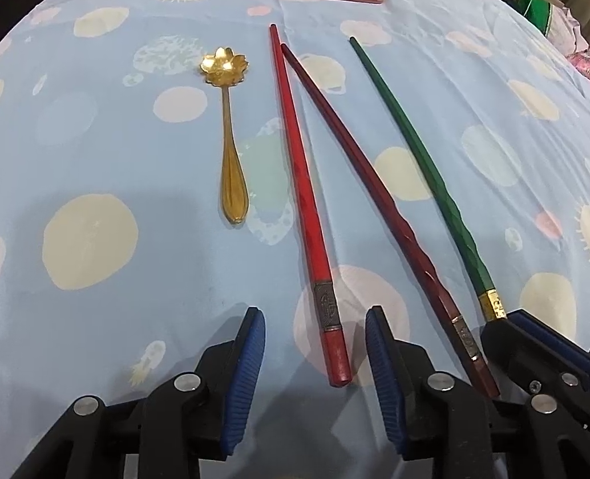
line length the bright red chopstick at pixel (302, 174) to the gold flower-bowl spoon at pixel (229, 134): 1.7 inches
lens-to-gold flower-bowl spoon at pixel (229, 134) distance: 6.7 inches
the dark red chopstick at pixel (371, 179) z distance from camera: 6.4 inches
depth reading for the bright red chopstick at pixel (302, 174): 6.3 inches
